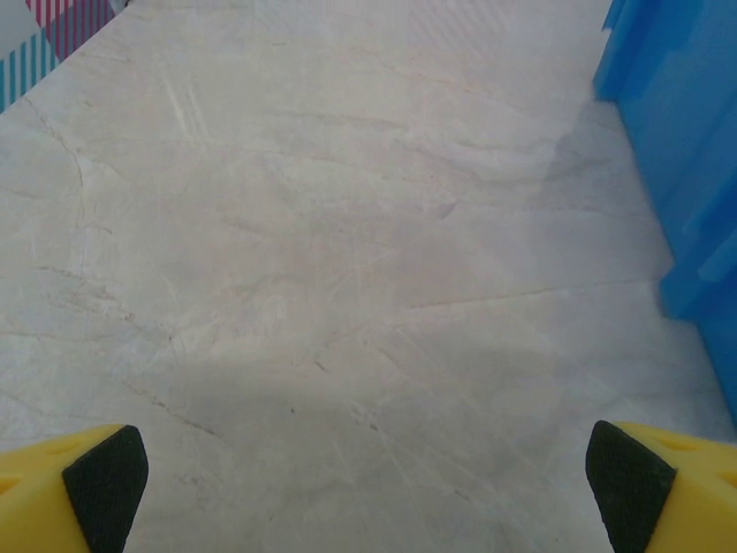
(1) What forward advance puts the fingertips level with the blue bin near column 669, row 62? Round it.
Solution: 0.13 meters
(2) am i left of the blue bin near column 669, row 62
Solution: yes
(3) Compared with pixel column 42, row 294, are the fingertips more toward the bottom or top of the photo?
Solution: bottom
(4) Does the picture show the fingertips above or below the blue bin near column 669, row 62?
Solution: below
